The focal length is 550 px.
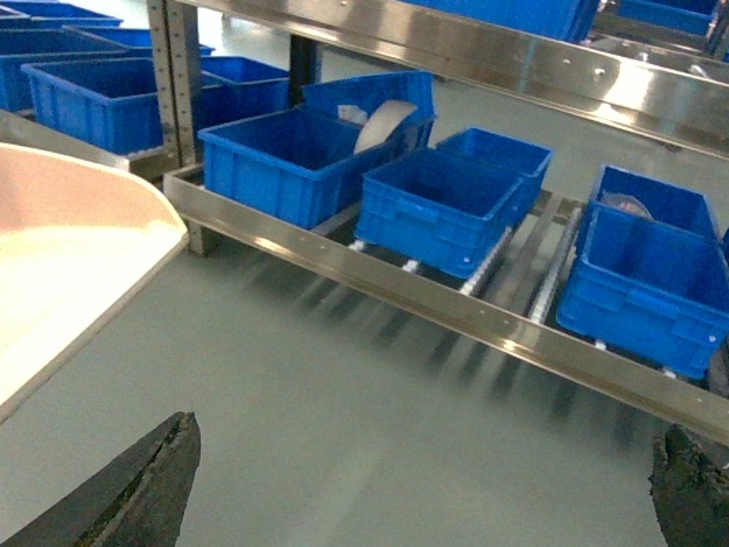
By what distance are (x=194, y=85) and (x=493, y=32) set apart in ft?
2.972

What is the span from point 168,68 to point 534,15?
0.984 metres

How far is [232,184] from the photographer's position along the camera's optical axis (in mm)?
1411

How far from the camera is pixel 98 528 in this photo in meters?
0.069

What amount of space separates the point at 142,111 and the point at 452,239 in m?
0.950

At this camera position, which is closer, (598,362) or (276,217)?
(598,362)

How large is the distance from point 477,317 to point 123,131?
109.0 centimetres

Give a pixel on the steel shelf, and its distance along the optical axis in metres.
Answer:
[474,302], 1.178 metres

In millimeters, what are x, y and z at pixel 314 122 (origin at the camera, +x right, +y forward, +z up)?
(-157, 1753, 479)

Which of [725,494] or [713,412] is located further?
[713,412]

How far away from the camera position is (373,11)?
3.177 ft

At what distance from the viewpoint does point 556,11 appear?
86.4cm

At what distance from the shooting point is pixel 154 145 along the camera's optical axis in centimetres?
163.6

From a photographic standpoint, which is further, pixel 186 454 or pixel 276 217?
pixel 276 217

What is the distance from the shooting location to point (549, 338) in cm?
114.2

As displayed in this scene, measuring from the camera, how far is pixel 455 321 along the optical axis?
1.224 meters

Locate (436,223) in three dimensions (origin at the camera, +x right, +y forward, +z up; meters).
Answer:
(0.168, 1.280, 0.116)

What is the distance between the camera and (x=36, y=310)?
0.858 feet
